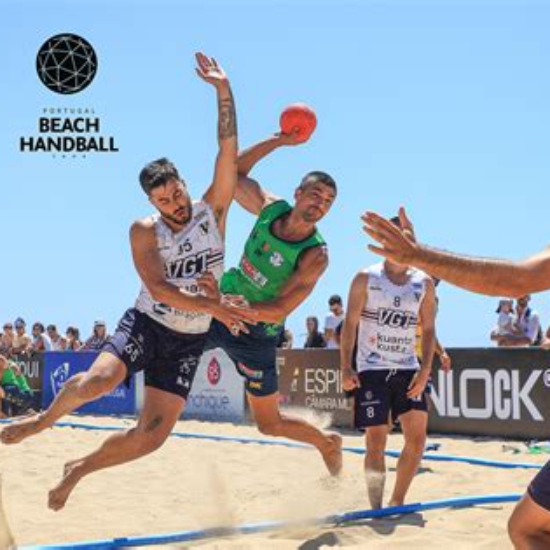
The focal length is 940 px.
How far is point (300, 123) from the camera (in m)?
5.848
